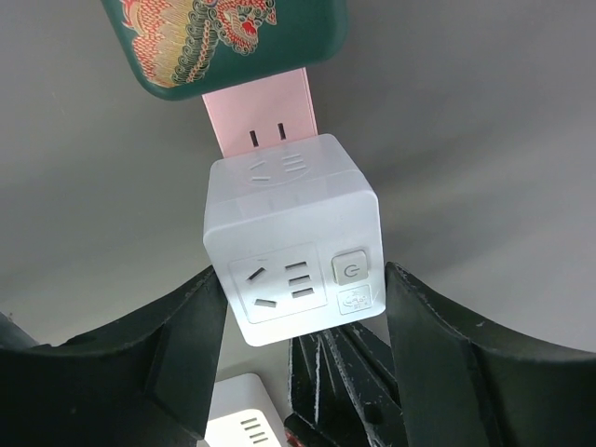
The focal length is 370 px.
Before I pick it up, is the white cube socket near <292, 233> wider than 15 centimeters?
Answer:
nope
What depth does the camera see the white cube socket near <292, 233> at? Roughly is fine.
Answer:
About 12 centimeters.
